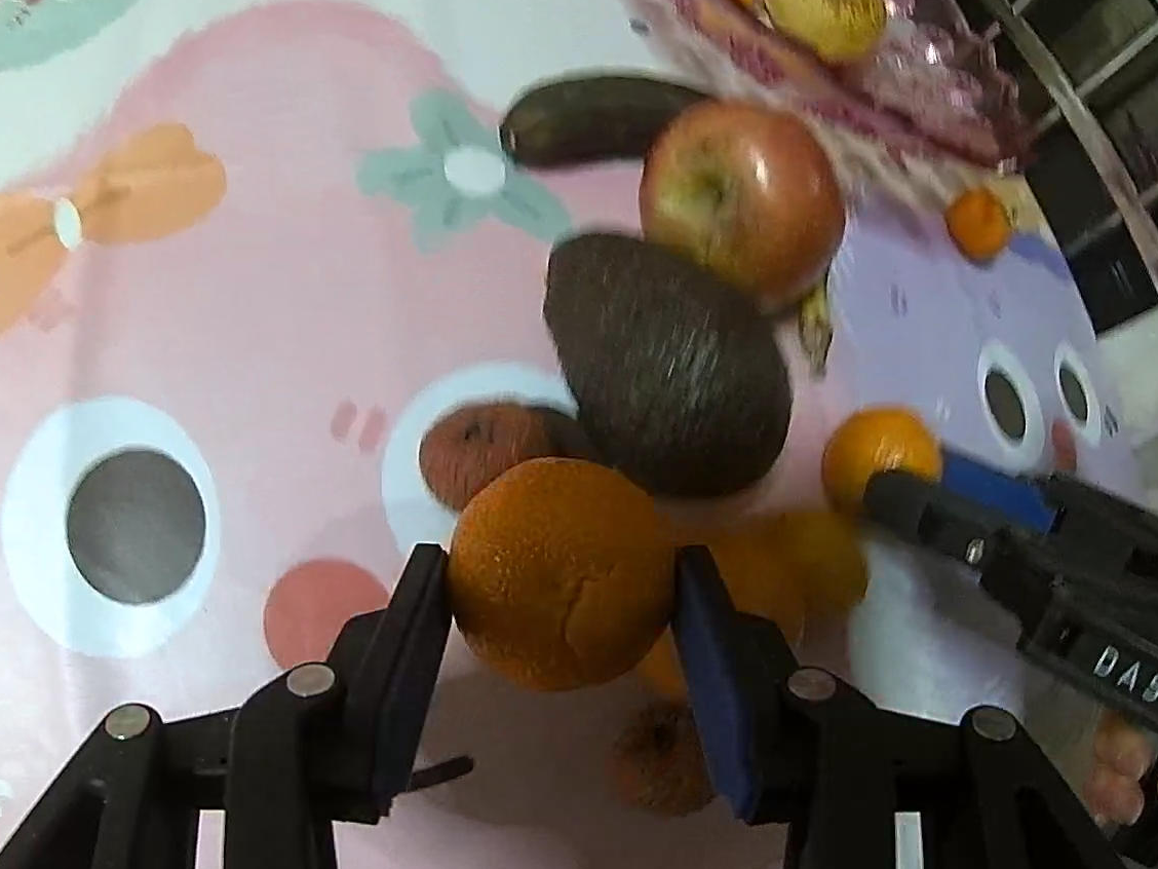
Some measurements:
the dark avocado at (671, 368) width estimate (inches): 2
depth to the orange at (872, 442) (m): 0.18
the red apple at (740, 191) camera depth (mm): 167
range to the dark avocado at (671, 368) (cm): 14
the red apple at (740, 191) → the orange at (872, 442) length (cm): 9
